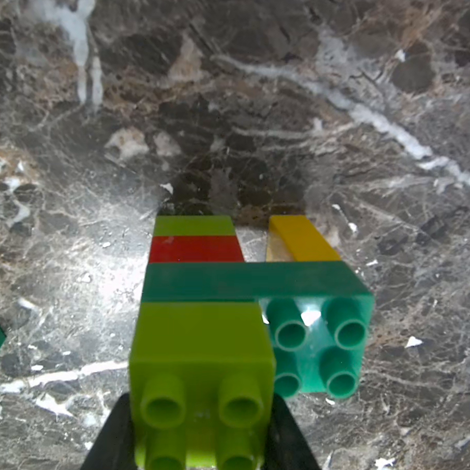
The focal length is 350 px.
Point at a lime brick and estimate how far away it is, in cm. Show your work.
Location: (200, 355)
Edge pixels: (130, 392), (272, 390)
Span in the image = sqrt((272 - 130)^2 + (392 - 390)^2) = 142 px
Real span ≈ 3.2 cm
Distance from the camera = focal length * real span / span in the image = 350 * 3.2 / 142 = 7.9 cm
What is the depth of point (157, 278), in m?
0.10
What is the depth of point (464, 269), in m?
0.16
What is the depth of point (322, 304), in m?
0.10
